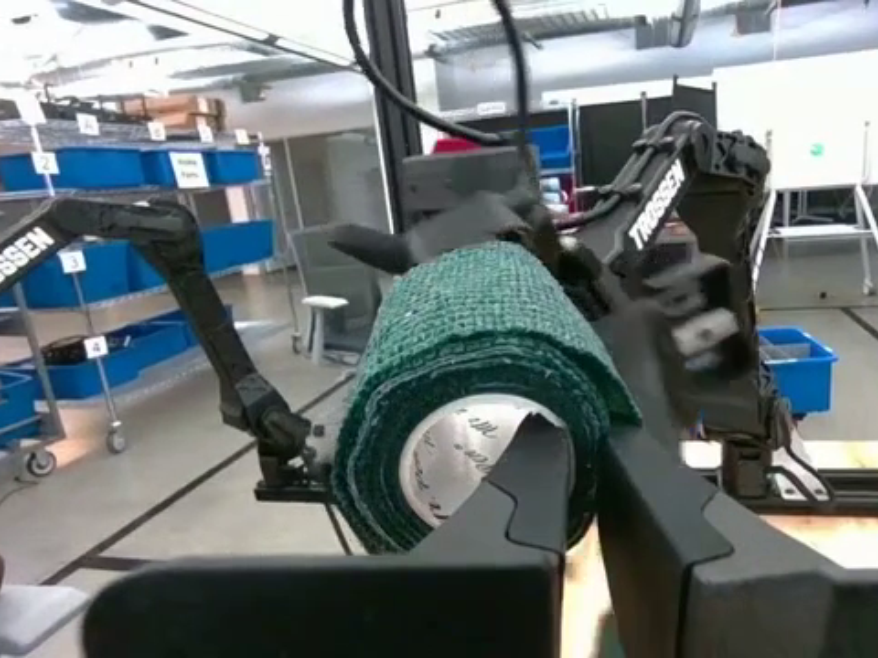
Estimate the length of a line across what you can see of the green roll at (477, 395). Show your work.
Real size ≈ 4.5 cm
Endpoints: (350, 403), (624, 387)
Size in the image = √((624 - 350)² + (403 - 387)²) = 274 px
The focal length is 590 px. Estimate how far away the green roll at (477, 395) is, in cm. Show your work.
Depth = focal length · real size / size in the image = 590 · 4.5 / 274 = 9.7 cm
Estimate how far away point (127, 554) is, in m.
2.17
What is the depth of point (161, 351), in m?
3.57
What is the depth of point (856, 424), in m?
2.55
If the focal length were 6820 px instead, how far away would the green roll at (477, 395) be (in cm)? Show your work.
Depth = focal length · real size / size in the image = 6820 · 4.5 / 274 = 112.0 cm
